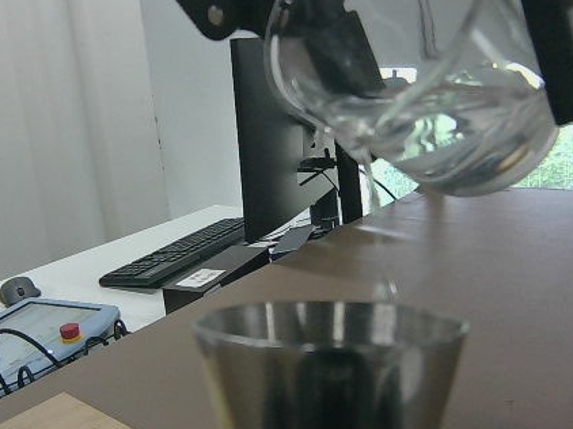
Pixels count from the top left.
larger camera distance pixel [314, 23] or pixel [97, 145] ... pixel [97, 145]
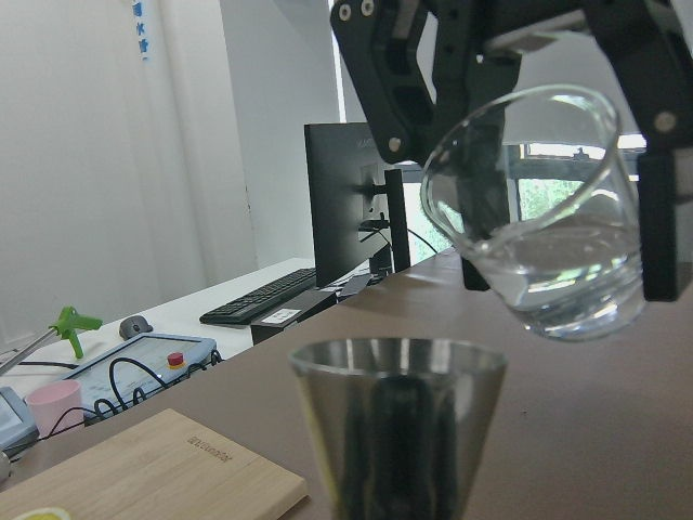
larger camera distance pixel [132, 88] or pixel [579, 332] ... pixel [132, 88]
